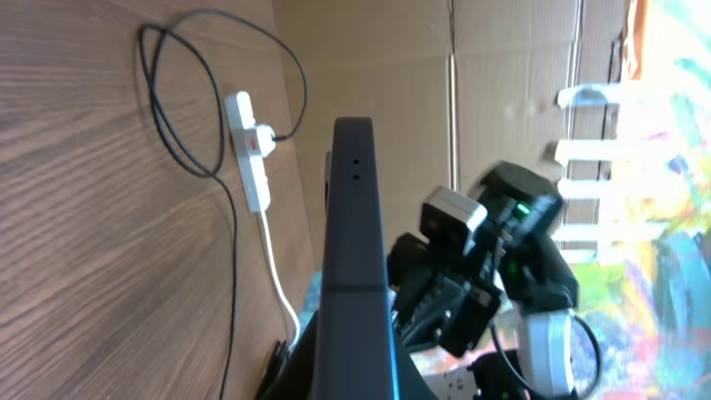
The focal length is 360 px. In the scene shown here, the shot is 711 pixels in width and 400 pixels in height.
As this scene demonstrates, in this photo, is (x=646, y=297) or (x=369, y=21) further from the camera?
(x=646, y=297)

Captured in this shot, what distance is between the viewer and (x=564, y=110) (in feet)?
3.10

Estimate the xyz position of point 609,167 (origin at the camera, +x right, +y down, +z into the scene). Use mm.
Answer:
(697, -92, 987)

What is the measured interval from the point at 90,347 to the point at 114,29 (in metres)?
0.30

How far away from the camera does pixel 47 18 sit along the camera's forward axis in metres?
0.28

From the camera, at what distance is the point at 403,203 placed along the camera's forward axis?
1.06 meters

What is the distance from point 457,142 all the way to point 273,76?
509 millimetres

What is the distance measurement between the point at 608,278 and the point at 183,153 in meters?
1.22

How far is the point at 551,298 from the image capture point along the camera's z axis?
0.34 m

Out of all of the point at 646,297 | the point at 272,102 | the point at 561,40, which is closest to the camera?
the point at 272,102

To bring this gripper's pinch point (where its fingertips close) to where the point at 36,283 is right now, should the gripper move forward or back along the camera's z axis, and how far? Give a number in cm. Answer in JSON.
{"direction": "forward", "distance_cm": 16.1}

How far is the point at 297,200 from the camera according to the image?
39.05 inches

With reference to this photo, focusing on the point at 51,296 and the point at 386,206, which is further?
the point at 386,206

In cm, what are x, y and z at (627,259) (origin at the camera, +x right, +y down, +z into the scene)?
(81.6, 17.7, 107.8)

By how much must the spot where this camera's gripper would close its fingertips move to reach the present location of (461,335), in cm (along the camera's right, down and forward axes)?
(8.8, 7.8, 20.3)

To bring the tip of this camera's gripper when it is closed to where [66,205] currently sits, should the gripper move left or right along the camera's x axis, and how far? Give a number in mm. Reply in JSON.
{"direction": "left", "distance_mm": 231}

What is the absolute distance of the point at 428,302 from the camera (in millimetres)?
270

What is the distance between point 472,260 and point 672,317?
1278mm

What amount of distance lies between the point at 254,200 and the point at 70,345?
38.6 cm

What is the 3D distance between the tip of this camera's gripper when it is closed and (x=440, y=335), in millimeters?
218

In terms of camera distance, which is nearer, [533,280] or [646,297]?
[533,280]

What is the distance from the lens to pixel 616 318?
1.15 meters

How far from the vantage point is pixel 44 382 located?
25.7 cm

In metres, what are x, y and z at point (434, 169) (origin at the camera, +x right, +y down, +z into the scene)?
(0.220, -0.088, 1.016)

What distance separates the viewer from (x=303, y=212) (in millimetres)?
1051

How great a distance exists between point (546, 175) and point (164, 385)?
39.22 inches

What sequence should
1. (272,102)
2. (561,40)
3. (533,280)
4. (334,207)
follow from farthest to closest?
(561,40) → (272,102) → (533,280) → (334,207)
